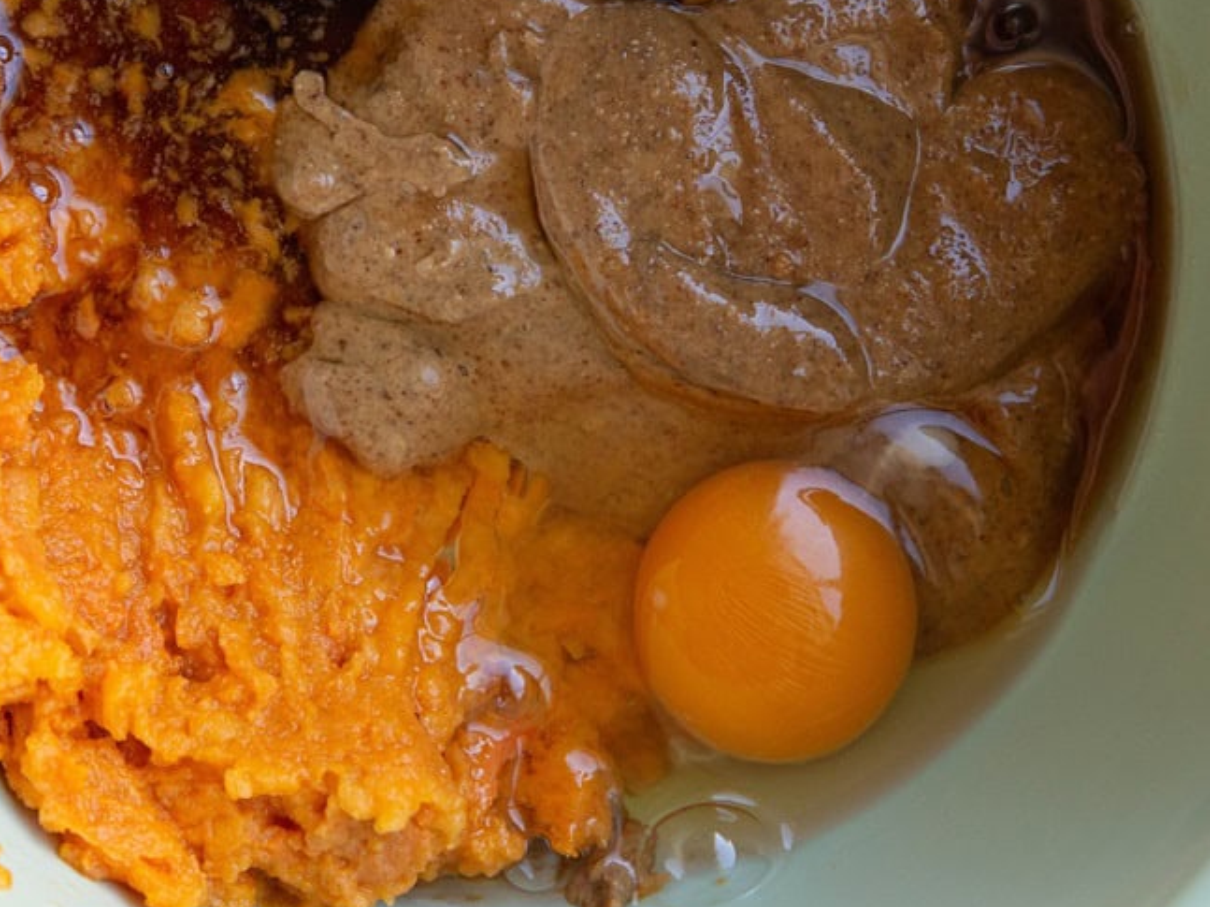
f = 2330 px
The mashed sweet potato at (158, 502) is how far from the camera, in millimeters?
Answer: approx. 303 mm
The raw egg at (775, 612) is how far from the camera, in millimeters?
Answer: approx. 298 mm
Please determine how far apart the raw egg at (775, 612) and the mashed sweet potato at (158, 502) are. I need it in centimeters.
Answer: approx. 8.1 cm
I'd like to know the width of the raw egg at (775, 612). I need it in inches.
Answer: approx. 1.4 in
